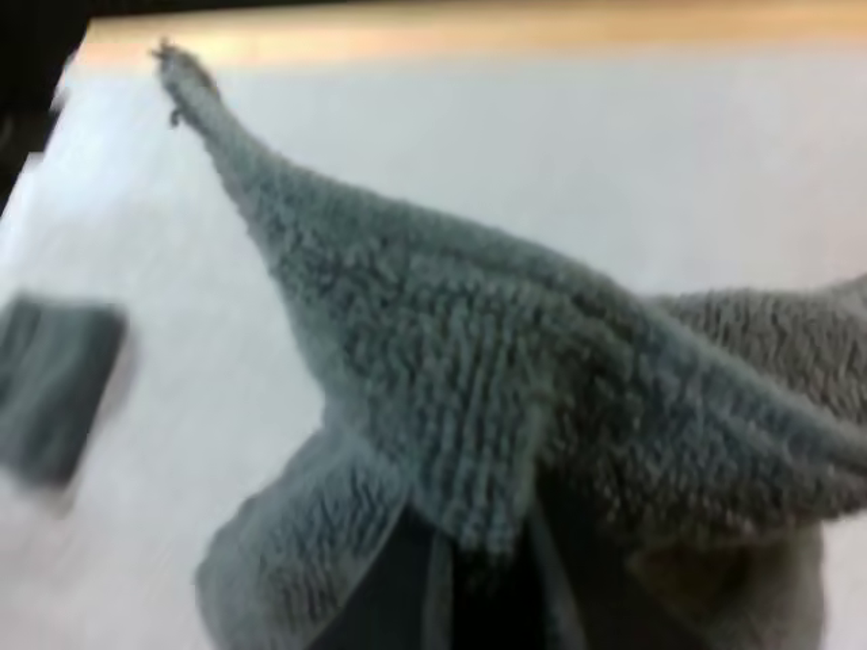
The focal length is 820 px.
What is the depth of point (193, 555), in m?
0.58
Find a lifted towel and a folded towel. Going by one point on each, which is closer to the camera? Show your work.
Lifted towel: pixel (516, 394), depth ≈ 10.3 cm
Folded towel: pixel (54, 386), depth ≈ 64.8 cm
Compare the depths: 10.3 < 64.8
Closer to the camera: lifted towel
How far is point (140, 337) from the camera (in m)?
0.66
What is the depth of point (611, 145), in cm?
53.9
